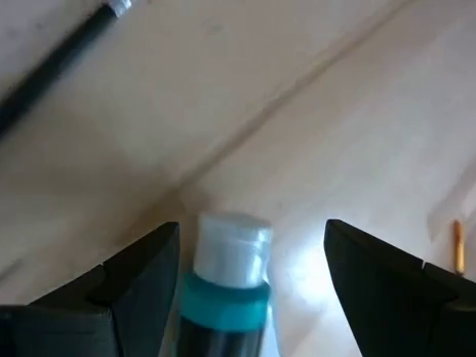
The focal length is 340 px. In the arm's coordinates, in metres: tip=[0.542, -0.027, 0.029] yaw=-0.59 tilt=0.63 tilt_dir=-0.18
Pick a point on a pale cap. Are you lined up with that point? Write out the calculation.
Pale cap: at (232, 241)
Where the gripper would land, going straight down: (259, 238)
Offset right in the picture ≈ -0.009 m
Offset up in the picture ≈ 0.000 m
Picture right, in the arm's axes = (cos(yaw), sin(yaw)) = (cos(-0.59), sin(-0.59)) = (0.831, -0.556)
Picture up, in the arm's axes = (-sin(yaw), cos(yaw)) = (0.556, 0.831)
Move = offset right × picture right + offset up × picture up = -0.009 × (0.831, -0.556) + 0.000 × (0.556, 0.831) = (-0.007, 0.005) m
Goal = tip + move = (0.542, -0.027) + (-0.007, 0.005) = (0.535, -0.022) m
Distance to move = √((-0.007)² + 0.005²) = 0.009 m
Lined up (within 0.02 m)? 0.009 < 0.02, so yes
